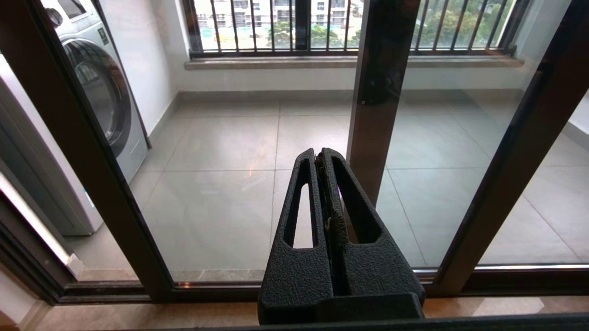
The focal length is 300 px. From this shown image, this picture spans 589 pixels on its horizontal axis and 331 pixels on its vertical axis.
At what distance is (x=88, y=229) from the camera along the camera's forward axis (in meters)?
1.23

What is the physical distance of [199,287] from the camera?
0.95 m

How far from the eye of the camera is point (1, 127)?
920mm

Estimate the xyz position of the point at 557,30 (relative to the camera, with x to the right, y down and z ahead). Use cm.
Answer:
(36.4, -19.0, 41.4)

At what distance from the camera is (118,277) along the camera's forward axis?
1.11m

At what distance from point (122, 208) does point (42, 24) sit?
1.328 feet

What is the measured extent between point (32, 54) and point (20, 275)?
0.76m

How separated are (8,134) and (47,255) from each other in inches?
15.95

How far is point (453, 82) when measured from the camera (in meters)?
0.49

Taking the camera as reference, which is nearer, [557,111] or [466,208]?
[557,111]

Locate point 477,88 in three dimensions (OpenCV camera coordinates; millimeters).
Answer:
(300, -130, 491)

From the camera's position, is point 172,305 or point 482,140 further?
point 172,305

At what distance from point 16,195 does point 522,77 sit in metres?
1.27

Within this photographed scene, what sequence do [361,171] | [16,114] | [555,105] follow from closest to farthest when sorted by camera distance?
[555,105] < [361,171] < [16,114]

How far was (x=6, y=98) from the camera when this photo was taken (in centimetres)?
86.1

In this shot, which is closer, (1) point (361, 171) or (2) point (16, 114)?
(1) point (361, 171)

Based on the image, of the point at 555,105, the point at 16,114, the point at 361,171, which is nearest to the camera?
the point at 555,105

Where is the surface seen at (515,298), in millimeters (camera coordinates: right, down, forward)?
(713, 433, 963)

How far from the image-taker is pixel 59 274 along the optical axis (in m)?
1.01

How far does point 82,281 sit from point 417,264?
116.2 cm

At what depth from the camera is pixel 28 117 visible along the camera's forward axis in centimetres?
90.9

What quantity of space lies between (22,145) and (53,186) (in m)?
0.18

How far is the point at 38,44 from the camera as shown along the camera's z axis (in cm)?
47.0
